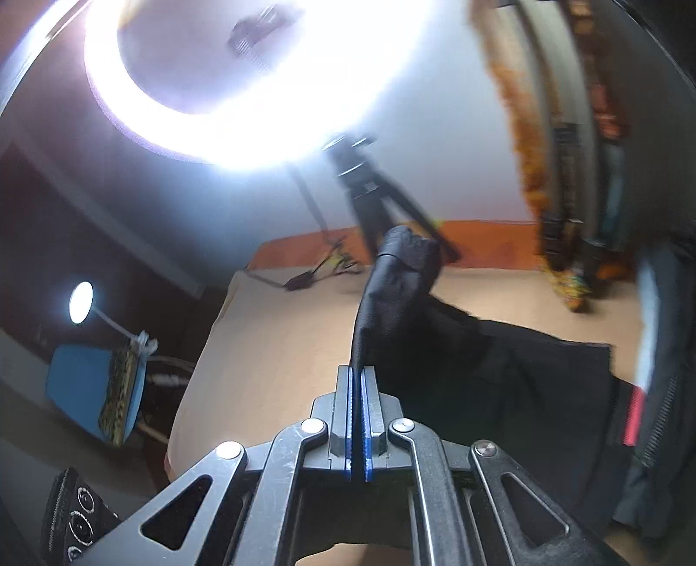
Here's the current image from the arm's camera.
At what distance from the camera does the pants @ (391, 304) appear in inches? 5.2in
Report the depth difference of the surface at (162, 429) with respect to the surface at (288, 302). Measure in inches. 26.6in
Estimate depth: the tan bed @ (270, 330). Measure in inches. 16.9in
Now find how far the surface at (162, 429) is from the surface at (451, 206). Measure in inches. 65.2in
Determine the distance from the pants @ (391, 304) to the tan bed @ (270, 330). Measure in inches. 13.2in
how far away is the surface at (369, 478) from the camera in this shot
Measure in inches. 2.5in
